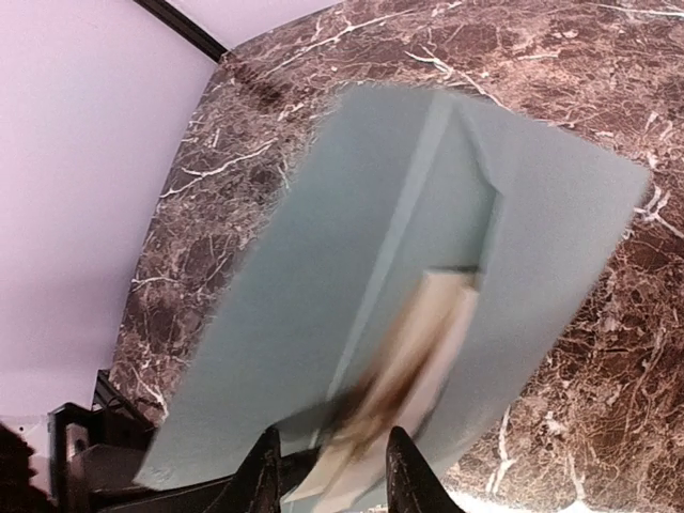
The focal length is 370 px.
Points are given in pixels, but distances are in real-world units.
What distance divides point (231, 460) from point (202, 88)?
0.814 meters

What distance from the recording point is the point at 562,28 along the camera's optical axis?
0.913ft

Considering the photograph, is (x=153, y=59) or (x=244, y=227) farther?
(x=153, y=59)

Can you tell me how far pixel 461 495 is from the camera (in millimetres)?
220

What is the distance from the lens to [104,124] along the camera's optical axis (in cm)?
55.8

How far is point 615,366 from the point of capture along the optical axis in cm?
19.2

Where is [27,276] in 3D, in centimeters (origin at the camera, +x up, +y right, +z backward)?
(-3.1, -50.7, -46.3)

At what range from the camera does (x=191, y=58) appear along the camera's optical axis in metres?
0.693

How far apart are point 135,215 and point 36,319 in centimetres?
27.0

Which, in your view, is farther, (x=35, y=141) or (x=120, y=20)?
(x=120, y=20)

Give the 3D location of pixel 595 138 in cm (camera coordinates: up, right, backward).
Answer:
(9.9, 22.0, -24.0)

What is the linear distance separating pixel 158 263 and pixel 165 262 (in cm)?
2.5

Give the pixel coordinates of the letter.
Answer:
(428, 342)

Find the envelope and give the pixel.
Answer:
[321, 267]

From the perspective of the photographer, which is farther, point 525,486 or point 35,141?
point 35,141

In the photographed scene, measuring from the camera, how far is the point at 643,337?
184 mm

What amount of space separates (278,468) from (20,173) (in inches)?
25.43

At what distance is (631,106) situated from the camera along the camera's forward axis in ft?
0.736

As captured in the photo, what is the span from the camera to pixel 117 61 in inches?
21.86
